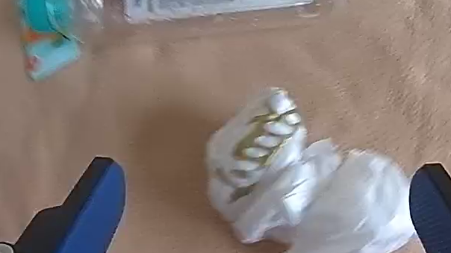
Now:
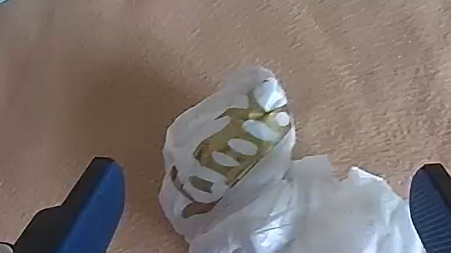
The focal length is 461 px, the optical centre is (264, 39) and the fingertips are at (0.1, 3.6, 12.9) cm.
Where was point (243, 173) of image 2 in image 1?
[269, 159]
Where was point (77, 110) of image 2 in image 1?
[131, 145]
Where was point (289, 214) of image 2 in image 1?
[307, 182]
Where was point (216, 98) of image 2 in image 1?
[242, 115]
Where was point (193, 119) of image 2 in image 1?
[226, 132]
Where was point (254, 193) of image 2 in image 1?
[279, 173]
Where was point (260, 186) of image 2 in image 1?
[284, 167]
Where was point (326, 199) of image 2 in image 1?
[333, 168]
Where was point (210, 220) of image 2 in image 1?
[251, 200]
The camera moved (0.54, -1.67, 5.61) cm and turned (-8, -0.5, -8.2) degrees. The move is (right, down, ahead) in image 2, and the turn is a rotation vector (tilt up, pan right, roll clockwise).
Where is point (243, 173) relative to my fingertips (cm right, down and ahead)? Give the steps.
Match in image 1: (269, 159)
Lens distortion: small
With the camera's turn undone = (269, 159) rotated by (8, 0.5, 8.2) degrees = (261, 92)
Disparity in y = 92 − 173 = -81 px
Pixels from centre = 92 − 39 = 53 px
Depth = (focal length × move down − pixels from centre × move ahead) ÷ disparity = (461 × (-1.67) − 53 × 5.61) ÷ (-81) = (-769.87 − 297.33) ÷ (-81) = -1067.2 ÷ (-81) = 13.2 cm
Right of the camera = (x − centre x) × depth ÷ focal length = (243 − 264) × 13.2 ÷ 461 = -0.6 cm
Down from the camera = (y − centre y) × depth ÷ focal length = (173 − 39) × 13.2 ÷ 461 = 3.8 cm
From the fingertips = (right, down, depth) − fingertips = (-0.6, 3.8, 13.2) − (0.1, 3.6, 12.9) = (-0.7, 0.2, 0.3) cm
If I closed now, would that point be between the fingertips? yes
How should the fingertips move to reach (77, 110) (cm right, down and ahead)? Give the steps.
Match in image 1: (131, 145)
Lens distortion: significant, but it mostly cancels in the depth
With the camera's turn undone = (131, 145) rotated by (8, 0.5, 8.2) degrees = (129, 60)
Disparity in x = 129 − 77 = 52 px
Pixels from centre = 129 − 264 = -135 px
Depth = (focal length × move right − pixels from centre × move ahead) ÷ disparity = (461 × 0.54 − (-135) × 5.61) ÷ 52 = (248.94 − (-757.35)) ÷ 52 = 1006.29 ÷ 52 = 19.4 cm
Right of the camera ≈ -8.4 cm
Down from the camera ≈ 3.2 cm
From the fingertips = (right, down, depth) − fingertips = (-8.4, 3.2, 19.4) − (0.1, 3.6, 12.9) = (-8.5, -0.4, 6.5) cm
If I closed now, would that point be between the fingertips? no
